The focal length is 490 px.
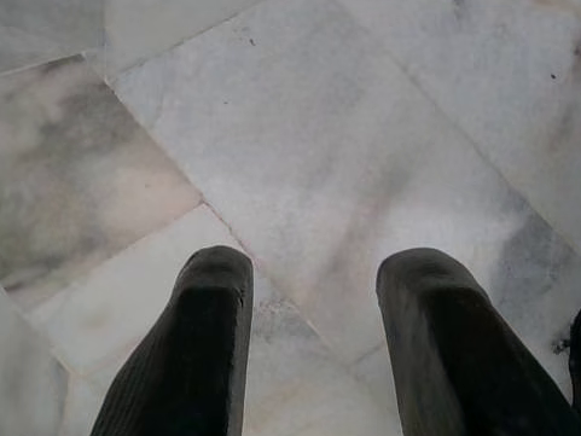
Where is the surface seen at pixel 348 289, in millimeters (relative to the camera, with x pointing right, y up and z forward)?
(74, -91, 621)

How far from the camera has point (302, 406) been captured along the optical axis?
610 mm

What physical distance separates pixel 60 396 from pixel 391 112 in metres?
0.587

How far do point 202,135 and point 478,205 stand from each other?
0.373 metres

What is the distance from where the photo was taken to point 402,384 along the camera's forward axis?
83 mm

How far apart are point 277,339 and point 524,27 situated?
51.8cm

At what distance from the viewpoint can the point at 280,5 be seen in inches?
26.33

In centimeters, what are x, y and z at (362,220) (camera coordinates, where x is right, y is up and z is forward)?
(9.3, -0.3, 62.9)

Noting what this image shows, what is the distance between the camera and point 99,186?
0.668m

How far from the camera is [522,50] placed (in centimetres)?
63.7

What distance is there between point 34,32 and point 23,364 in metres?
0.472

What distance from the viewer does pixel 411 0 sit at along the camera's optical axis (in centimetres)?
65.5

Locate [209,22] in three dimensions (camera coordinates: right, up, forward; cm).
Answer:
(-11.2, 26.9, 67.6)

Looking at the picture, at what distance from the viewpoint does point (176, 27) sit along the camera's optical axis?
679mm

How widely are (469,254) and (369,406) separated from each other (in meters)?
0.230

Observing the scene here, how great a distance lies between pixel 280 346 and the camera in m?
0.622

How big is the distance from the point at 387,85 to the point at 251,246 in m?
0.277

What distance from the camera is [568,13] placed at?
63.8 centimetres
